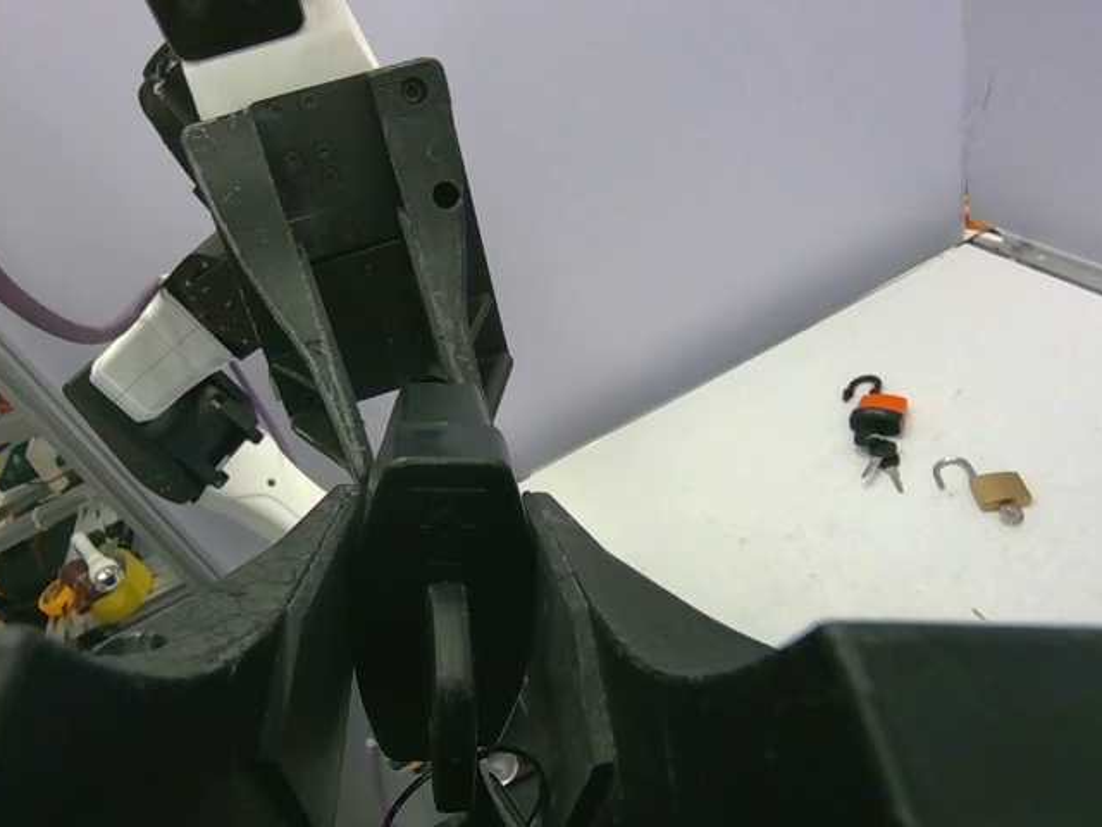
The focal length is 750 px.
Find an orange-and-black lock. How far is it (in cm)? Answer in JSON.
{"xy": [879, 412], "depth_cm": 73.2}
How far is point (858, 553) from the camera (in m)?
0.655
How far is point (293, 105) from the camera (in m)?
0.219
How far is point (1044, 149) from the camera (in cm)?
78.7
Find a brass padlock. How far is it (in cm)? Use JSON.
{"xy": [1001, 491], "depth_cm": 63.3}
